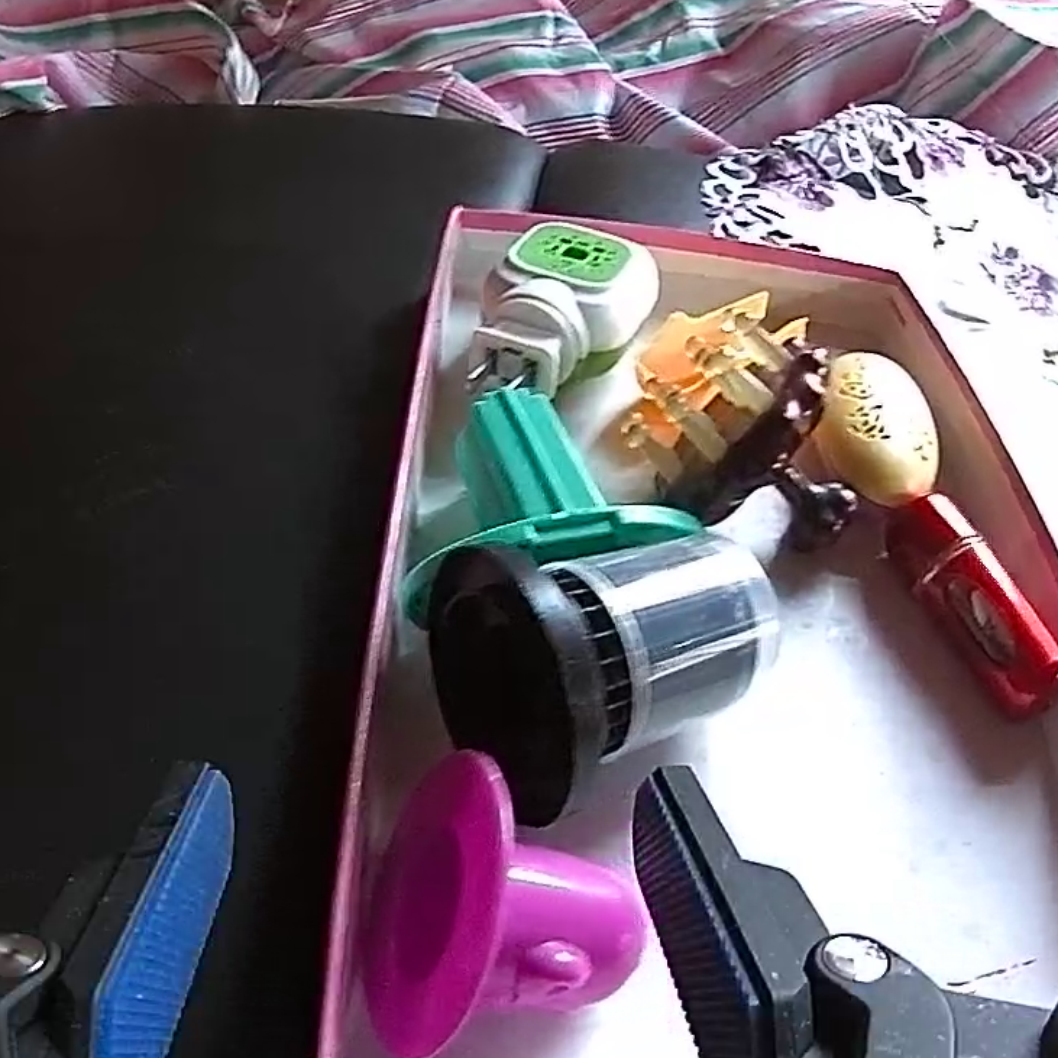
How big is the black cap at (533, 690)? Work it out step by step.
True span ≈ 5.2 cm
Endpoints: (505, 549), (558, 814)
Span in pixels = √((558 − 505)² + (814 − 549)²) = 270 px
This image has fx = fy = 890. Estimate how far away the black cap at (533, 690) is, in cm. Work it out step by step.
Distance = focal length × true span / span in pixels = 890 × 5.2 / 270 = 17.1 cm
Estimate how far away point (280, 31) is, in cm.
64.1
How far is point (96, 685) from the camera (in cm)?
22.0
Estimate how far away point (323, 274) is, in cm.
36.0
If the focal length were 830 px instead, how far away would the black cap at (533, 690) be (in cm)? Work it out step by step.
Distance = focal length × true span / span in pixels = 830 × 5.2 / 270 = 16.0 cm
